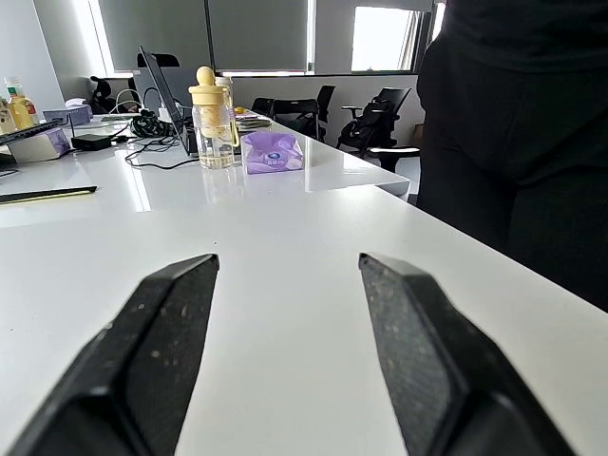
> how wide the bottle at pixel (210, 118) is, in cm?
8 cm
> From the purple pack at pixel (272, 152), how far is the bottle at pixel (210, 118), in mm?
140 mm
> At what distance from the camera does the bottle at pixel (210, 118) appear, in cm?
58 cm
